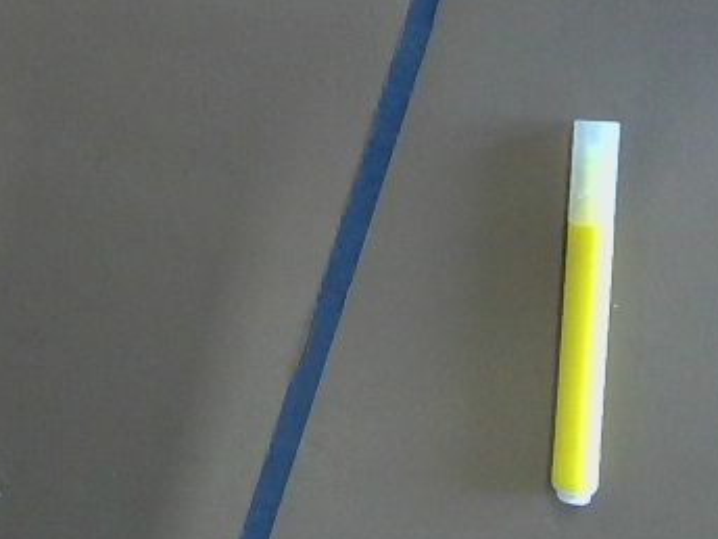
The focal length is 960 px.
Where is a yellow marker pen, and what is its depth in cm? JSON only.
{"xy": [589, 243], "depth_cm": 33.1}
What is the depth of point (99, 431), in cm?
34.8
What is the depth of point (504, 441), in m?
0.344
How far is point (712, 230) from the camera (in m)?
0.338
